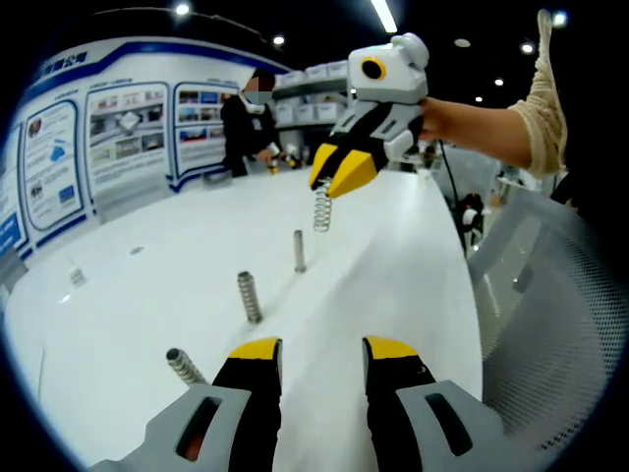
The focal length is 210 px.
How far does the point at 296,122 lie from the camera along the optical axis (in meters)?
2.33

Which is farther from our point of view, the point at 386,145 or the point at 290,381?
the point at 386,145

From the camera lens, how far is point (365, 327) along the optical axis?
190mm

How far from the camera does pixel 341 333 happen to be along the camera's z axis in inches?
7.30

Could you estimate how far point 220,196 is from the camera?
0.75 metres

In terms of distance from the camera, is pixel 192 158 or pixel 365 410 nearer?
pixel 365 410

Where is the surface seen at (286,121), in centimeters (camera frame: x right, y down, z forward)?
(-40.9, -155.5, 238.7)

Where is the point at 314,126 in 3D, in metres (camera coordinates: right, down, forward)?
(-0.036, -1.426, 2.329)

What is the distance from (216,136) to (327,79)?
1.46 m

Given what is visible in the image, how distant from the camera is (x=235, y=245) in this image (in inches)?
14.04

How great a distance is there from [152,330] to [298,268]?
0.678ft

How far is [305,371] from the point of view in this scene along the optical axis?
148mm

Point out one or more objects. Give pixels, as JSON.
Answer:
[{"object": "loose spring", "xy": [321, 208]}]

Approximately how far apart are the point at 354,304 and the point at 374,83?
0.782 feet

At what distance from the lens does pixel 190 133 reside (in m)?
1.73

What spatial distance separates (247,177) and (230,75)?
1.95m

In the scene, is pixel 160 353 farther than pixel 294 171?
No

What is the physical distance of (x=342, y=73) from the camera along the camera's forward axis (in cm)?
179.5
